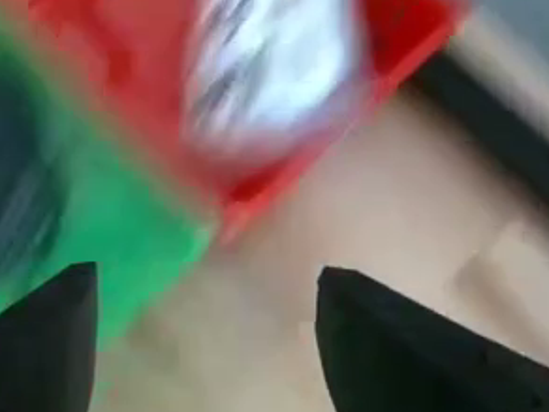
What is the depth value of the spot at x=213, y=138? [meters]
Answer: 0.21 meters
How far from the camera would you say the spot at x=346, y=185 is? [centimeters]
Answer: 26 centimeters
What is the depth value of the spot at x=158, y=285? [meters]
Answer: 0.19 meters
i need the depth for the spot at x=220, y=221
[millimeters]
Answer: 193 millimeters
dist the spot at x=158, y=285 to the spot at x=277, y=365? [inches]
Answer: 3 inches
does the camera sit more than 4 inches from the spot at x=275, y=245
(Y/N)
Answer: Y
